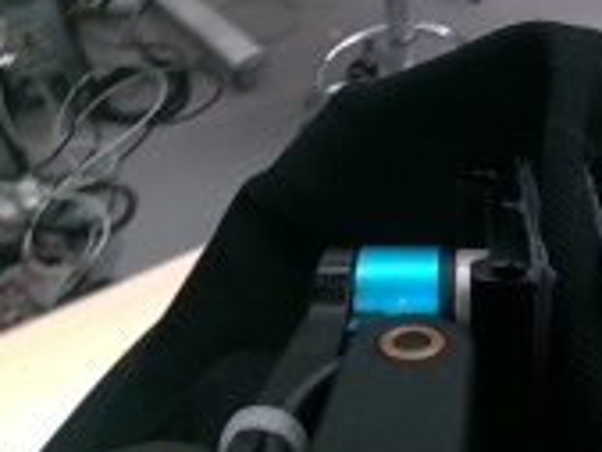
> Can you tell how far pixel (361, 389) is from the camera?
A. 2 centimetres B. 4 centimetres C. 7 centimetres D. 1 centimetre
C
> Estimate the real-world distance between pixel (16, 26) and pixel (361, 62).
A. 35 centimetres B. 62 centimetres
B
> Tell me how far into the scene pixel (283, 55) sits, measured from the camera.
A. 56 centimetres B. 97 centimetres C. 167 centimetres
C
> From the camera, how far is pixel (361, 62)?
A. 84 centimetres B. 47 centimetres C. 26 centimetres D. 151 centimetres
D
